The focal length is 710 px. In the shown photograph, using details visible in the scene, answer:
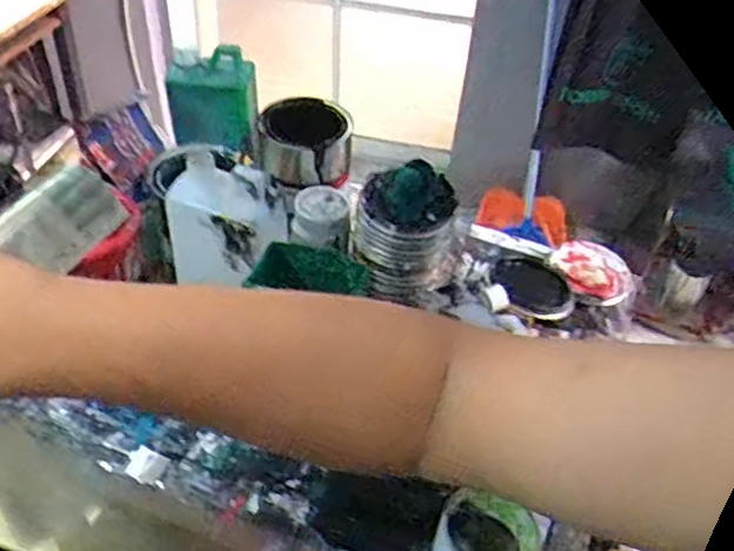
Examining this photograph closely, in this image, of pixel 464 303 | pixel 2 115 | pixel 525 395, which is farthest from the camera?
pixel 2 115

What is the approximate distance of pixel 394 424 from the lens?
0.350 metres

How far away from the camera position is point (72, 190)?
353 millimetres

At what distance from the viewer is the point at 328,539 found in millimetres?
627

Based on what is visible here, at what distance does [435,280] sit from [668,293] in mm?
1451

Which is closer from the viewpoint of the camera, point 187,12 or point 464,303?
point 464,303

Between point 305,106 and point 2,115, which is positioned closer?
point 305,106

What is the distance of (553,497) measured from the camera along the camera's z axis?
13.43 inches

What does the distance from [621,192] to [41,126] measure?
1953mm

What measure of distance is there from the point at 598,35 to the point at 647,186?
62.8 centimetres

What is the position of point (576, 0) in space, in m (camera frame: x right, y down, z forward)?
(0.603, -0.789, 2.029)

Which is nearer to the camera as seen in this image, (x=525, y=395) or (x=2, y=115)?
(x=525, y=395)

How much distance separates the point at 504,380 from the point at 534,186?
83.01 inches

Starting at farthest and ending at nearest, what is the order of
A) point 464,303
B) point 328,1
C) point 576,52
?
1. point 576,52
2. point 328,1
3. point 464,303

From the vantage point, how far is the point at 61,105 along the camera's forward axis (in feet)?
6.582

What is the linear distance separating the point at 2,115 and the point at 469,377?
1.868 meters

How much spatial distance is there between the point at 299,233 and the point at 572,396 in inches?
19.37

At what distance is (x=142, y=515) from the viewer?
24.62 inches

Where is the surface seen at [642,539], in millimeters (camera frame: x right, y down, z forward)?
(130, 124, 333)

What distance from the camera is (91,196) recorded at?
361 mm

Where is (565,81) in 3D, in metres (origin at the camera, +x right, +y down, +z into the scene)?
(0.708, -0.691, 2.523)

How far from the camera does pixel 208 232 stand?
623 millimetres

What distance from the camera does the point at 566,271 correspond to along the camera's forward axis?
0.908 meters
